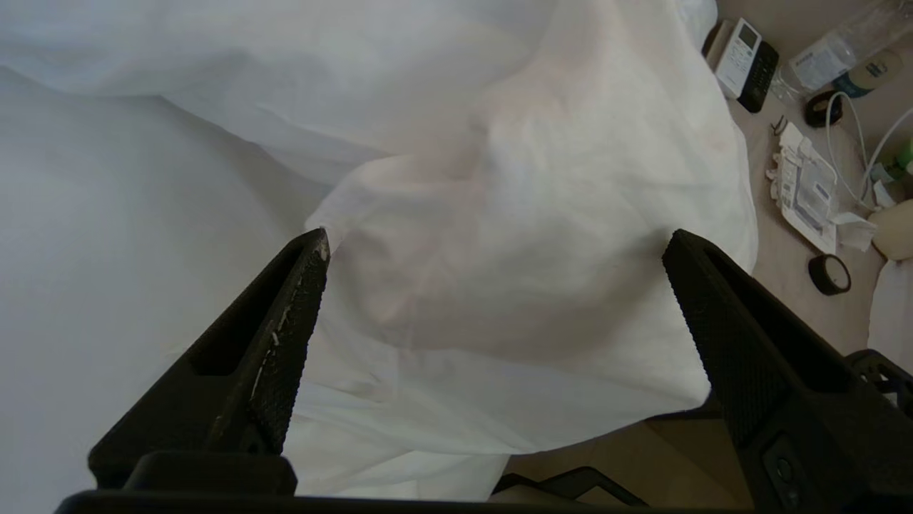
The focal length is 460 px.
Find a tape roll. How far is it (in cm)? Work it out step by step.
Location: (829, 272)
Edges: (823, 254), (836, 294)
Apparent size = √((836 − 823)² + (294 − 254)²) = 42 px
Actual size ≈ 5.4 cm
Depth = focal length × actual size / apparent size = 460 × 5.4 / 42 = 59.1 cm
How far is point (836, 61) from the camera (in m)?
0.690
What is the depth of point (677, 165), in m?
0.131
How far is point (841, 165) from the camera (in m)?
0.735
